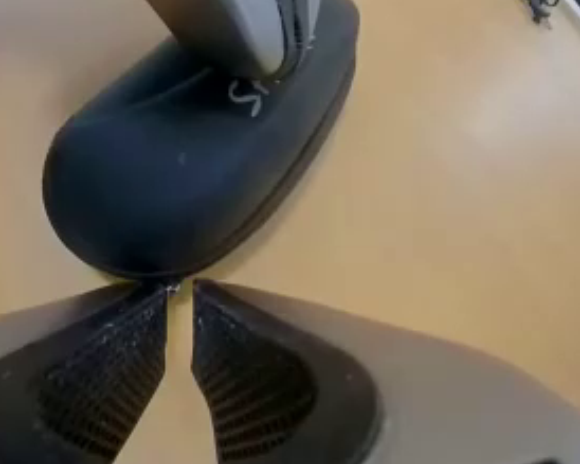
Please verify whether the lens is less than 250 mm from the point at (354, 179).
A) No B) Yes
B
Please verify whether the lens is less than 47 mm from the point at (147, 314).
A) Yes B) No
B
Please verify whether the lens is less than 80 mm from the point at (420, 232).
A) Yes B) No
B
Please verify whether the lens is less than 210 mm from the point at (233, 106).
A) Yes B) No
A
Please verify whether the lens is less than 400 mm from the point at (445, 115).
A) Yes B) No
A
Please verify whether the lens is less than 240 mm from the point at (11, 147).
A) Yes B) No
A
